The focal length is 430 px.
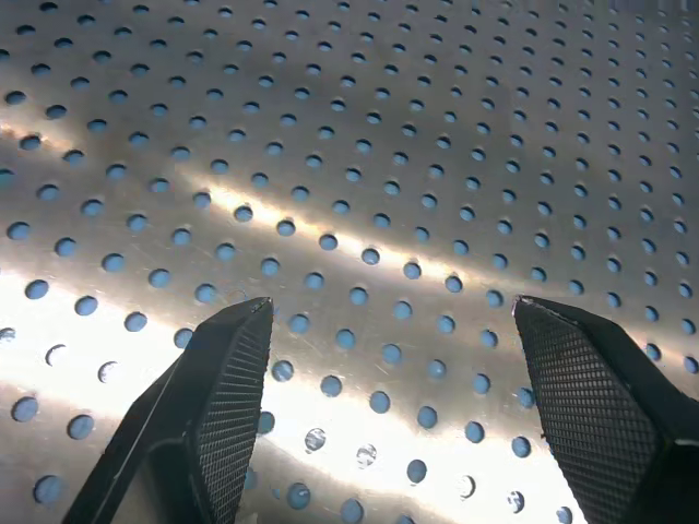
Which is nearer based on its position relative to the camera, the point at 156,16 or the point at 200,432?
the point at 200,432

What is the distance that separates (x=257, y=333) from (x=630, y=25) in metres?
0.36

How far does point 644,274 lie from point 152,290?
0.23 m

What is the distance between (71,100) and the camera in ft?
0.62

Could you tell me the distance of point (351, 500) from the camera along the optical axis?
146mm

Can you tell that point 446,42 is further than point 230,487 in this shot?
Yes

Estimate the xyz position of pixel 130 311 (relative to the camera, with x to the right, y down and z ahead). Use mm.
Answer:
(-80, 19, 159)

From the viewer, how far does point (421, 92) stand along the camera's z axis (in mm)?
231

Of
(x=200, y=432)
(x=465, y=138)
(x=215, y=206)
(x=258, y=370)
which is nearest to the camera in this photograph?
(x=200, y=432)

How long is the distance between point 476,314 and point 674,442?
0.13 metres

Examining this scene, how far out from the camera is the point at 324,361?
0.16 metres

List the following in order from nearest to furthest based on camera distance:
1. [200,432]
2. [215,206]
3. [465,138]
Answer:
[200,432], [215,206], [465,138]

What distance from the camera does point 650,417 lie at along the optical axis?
0.198ft

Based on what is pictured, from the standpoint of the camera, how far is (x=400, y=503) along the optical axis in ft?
0.49

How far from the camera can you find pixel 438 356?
0.571ft

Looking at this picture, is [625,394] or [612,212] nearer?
[625,394]

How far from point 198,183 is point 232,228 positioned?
26mm

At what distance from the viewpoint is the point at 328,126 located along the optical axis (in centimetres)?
20.9

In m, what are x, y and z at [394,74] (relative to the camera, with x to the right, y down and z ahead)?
(0.027, -0.101, 0.232)

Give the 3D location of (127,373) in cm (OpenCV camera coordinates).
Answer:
(-7.7, 4.0, 15.0)

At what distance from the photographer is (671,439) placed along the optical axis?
0.189ft

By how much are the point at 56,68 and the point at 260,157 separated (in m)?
0.10
